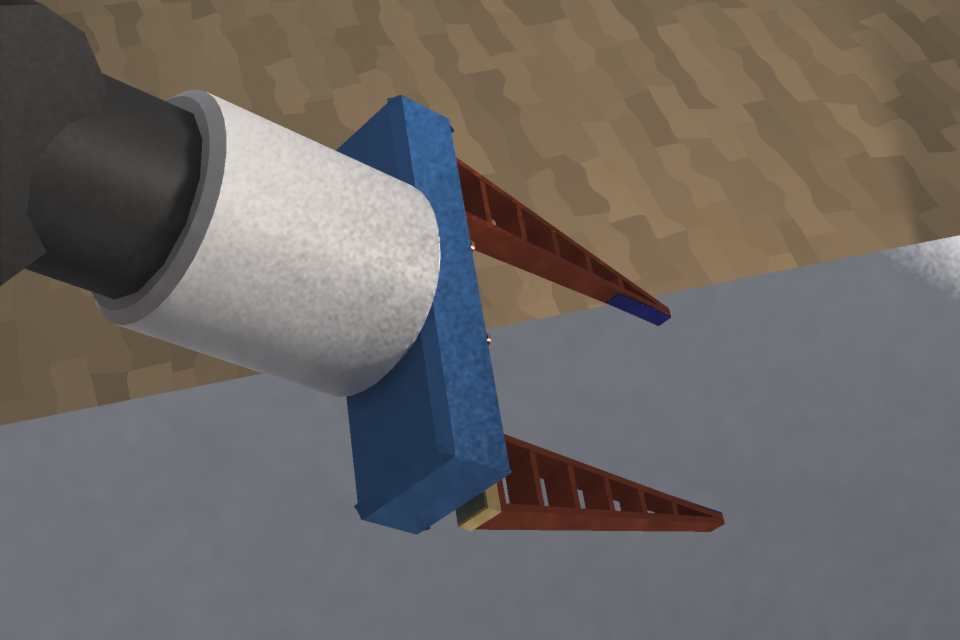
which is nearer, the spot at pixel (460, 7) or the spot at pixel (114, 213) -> the spot at pixel (114, 213)
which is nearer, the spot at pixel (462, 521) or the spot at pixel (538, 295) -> the spot at pixel (462, 521)
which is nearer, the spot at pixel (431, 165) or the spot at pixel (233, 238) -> the spot at pixel (233, 238)
